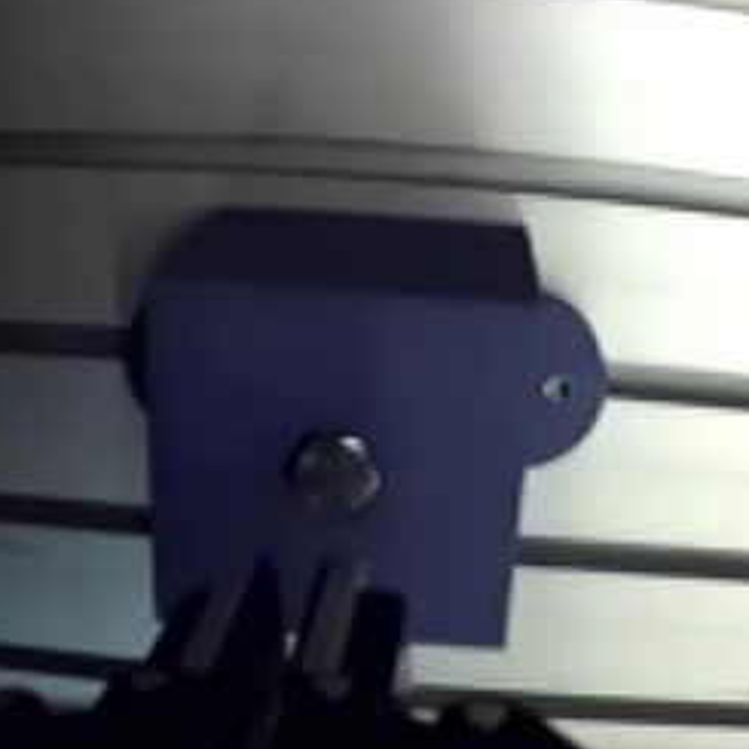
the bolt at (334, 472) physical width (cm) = 1.8
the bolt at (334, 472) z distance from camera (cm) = 22.4
